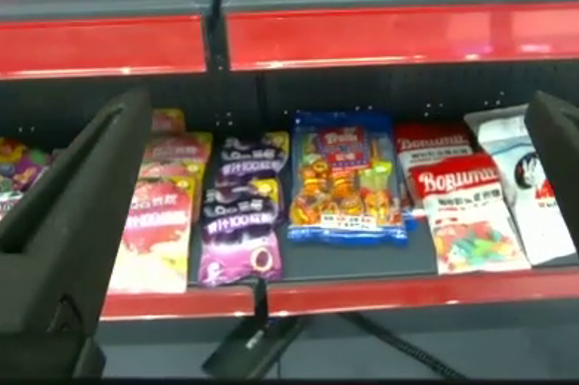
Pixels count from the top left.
| red lip position in the image | (425, 31) |
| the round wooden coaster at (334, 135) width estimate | round wooden coaster not visible |
